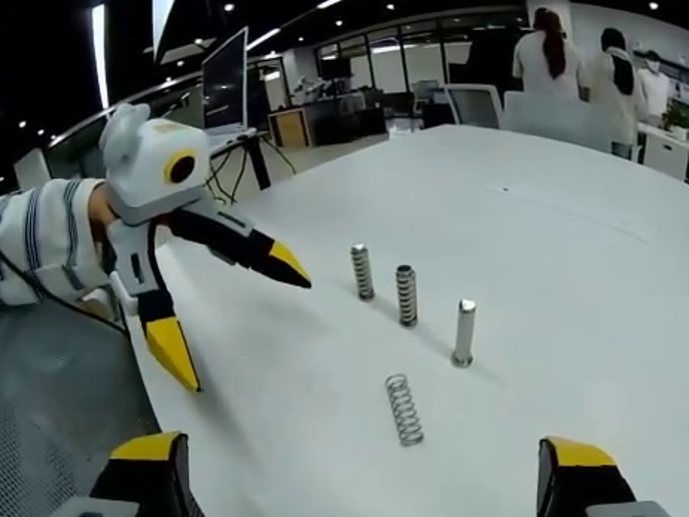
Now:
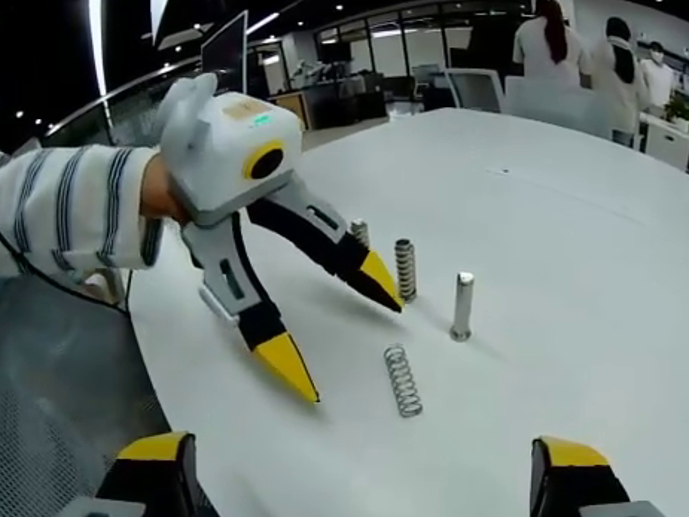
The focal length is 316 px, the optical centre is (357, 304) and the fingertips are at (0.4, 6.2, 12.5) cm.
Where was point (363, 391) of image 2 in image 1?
[364, 418]
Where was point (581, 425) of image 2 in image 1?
[584, 433]
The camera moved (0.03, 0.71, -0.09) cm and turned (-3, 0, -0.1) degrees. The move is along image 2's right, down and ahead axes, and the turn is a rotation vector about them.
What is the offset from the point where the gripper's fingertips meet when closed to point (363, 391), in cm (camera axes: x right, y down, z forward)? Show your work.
Match in image 1: (364, 418)
Lens distortion: small
Corrected for the turn = (364, 418) rotated by (3, 0, 0.1) degrees = (364, 400)
Disparity in y = 400 - 391 = 9 px, too small to triangulate
Depth by eye ≈ 22.1 cm
Right of the camera = (x - centre x) * depth / focal length = (363 - 357) * 22.1 / 316 = 0.4 cm
Down from the camera = (y - centre y) * depth / focal length = (391 - 304) * 22.1 / 316 = 6.1 cm
Offset = (right, down, depth) - fingertips = (0.4, 6.1, 22.1) - (0.4, 6.2, 12.5) = (0.0, -0.1, 9.6) cm
Between the fingers? no
